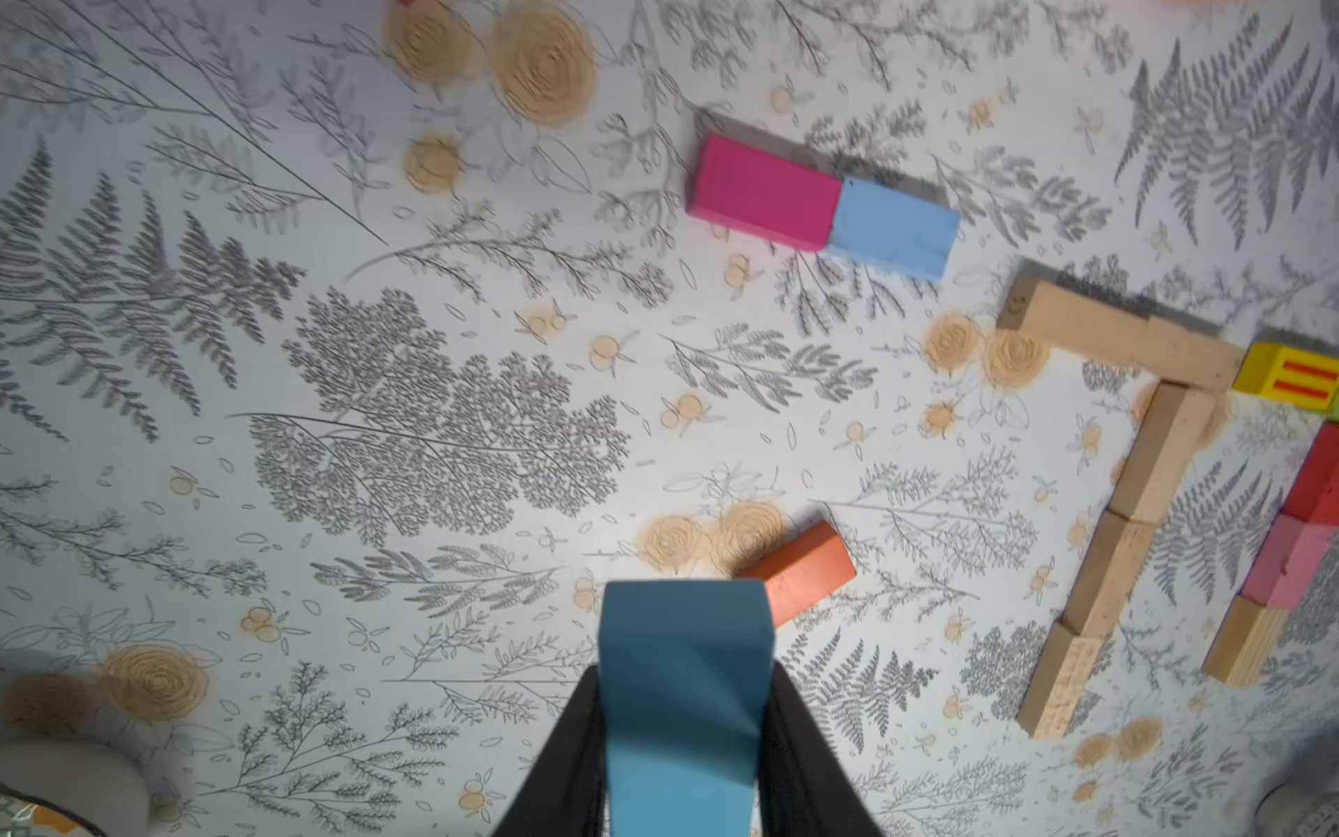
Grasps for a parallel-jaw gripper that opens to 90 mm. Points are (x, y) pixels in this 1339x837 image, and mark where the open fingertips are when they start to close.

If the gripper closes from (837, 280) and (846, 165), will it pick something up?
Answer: Yes

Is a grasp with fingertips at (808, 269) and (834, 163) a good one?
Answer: Yes

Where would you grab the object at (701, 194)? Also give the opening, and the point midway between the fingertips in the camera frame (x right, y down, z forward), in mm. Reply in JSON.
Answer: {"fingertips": [[804, 280], [836, 150]], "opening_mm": 53, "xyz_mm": [64, -83, 210]}

